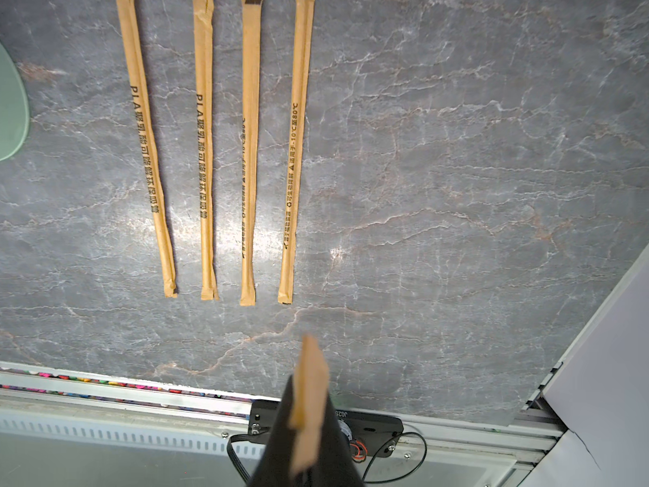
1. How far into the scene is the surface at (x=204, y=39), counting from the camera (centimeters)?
17.4 centimeters
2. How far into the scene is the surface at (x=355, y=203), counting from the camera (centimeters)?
23.5 centimeters
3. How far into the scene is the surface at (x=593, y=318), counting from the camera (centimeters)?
31.0 centimeters
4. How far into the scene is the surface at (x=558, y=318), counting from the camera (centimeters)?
30.8 centimeters
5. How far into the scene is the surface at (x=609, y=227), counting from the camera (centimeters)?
26.4 centimeters
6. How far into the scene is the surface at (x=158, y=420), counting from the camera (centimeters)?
34.2 centimeters
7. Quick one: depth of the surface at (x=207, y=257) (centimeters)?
24.1 centimeters
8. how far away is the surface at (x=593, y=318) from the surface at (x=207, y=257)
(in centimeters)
39.5 centimeters
